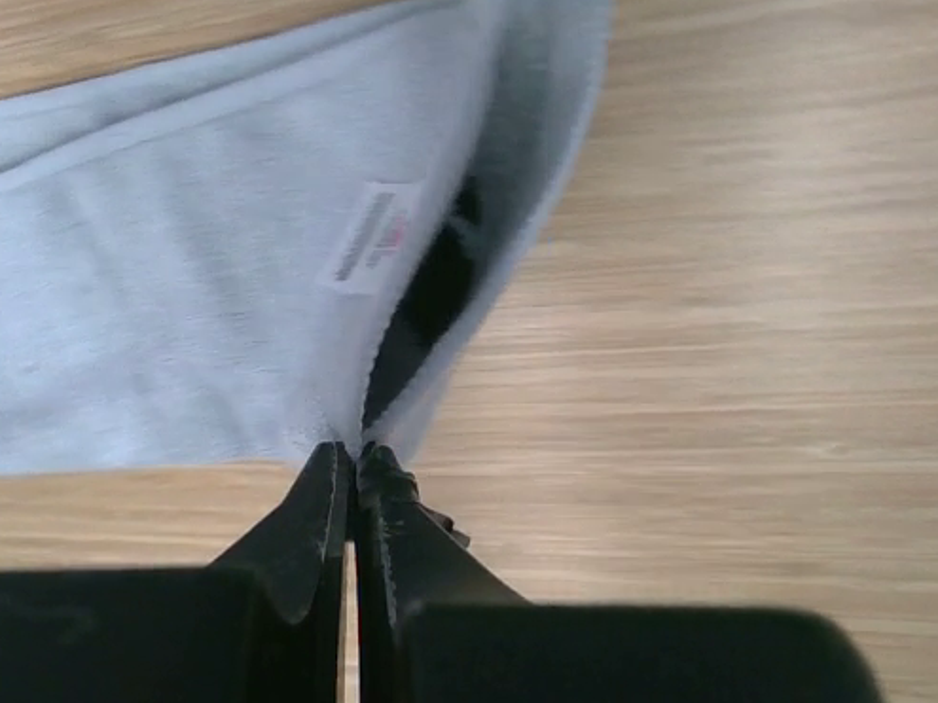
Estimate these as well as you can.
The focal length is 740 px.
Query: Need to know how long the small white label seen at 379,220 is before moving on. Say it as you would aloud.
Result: Four centimetres.
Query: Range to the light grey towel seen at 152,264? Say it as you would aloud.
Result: Twenty-five centimetres.
